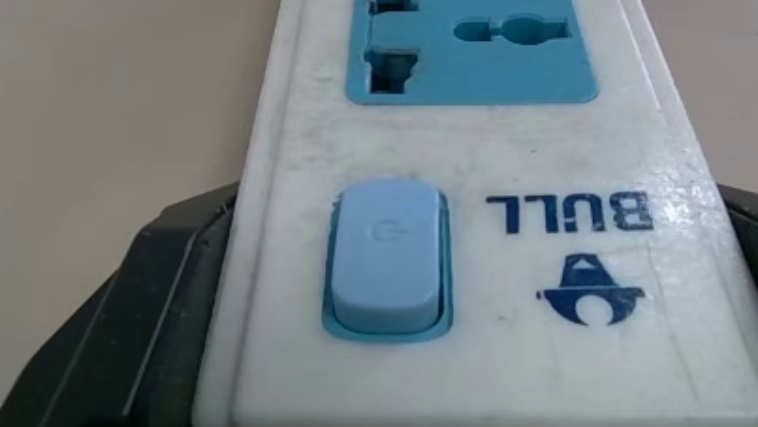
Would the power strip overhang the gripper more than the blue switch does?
yes

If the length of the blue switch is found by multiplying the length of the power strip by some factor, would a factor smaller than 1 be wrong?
no

